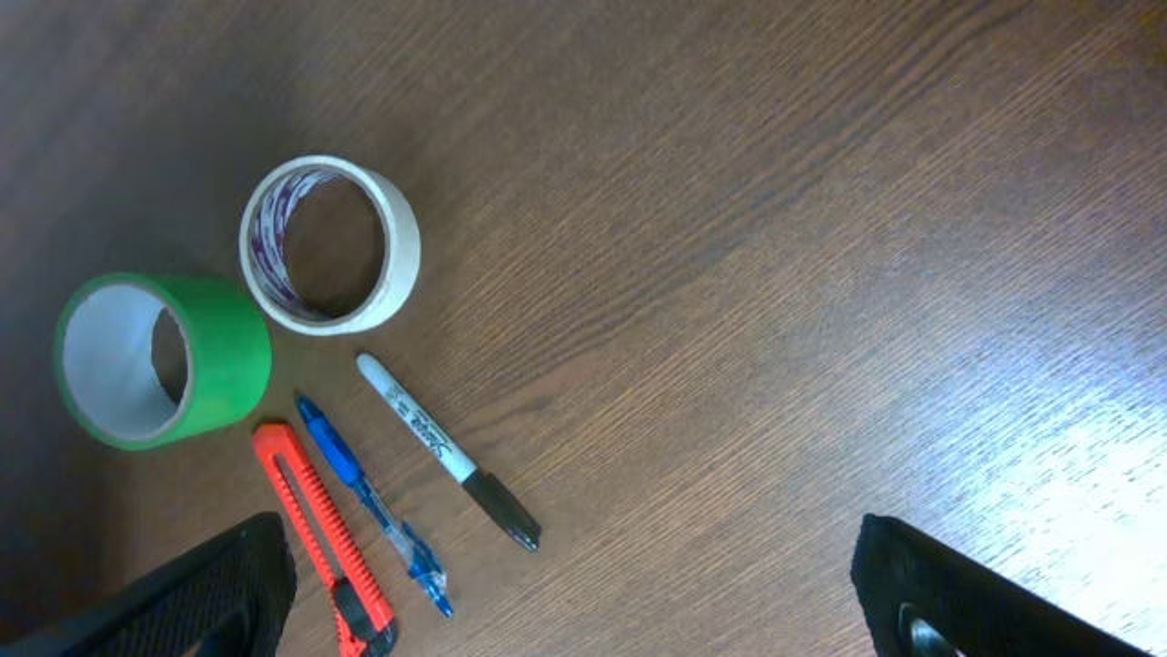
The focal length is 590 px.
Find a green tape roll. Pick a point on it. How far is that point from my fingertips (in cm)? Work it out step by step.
Where the fingertips would meet: at (577, 544), depth ≈ 9.5 cm
Green tape roll: at (123, 409), depth ≈ 31.6 cm
Ahead = object depth - fingertip depth = 31.6 - 9.5 = 22.1 cm
Right of the fingertips ≈ -24.6 cm
Down from the fingertips ≈ 1.0 cm
Total distance = sqrt(ahead^2 + right^2 + down^2) = sqrt(22.1^2 + (-24.6)^2 + 1.0^2) = 33.1 cm
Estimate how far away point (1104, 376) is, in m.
0.252
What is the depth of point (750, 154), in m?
0.276
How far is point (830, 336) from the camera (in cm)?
27.4
